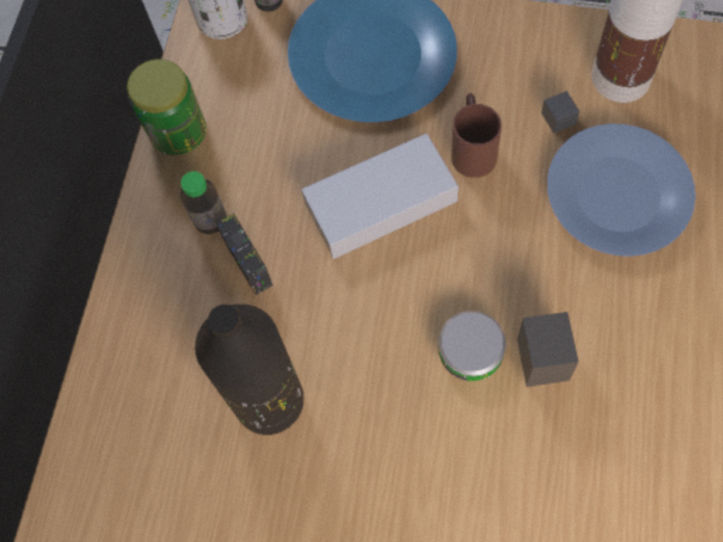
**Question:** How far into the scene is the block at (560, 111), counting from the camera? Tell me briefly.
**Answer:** I'd say 1.34 metres.

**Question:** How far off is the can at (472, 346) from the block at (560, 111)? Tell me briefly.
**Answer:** The distance is about 0.37 metres.

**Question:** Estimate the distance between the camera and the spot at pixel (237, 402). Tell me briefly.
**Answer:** 1.09 metres from the camera.

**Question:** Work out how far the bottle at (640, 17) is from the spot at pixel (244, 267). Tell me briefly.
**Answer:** Looks like 0.60 metres.

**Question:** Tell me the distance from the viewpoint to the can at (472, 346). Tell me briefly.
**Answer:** Depth: 1.22 metres.

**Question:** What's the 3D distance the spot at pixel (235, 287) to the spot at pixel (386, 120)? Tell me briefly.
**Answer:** It's about 0.32 metres.

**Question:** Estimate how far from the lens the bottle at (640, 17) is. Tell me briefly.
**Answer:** Roughly 1.20 metres.

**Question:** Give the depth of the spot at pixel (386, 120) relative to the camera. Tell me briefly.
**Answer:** Close to 1.37 metres.

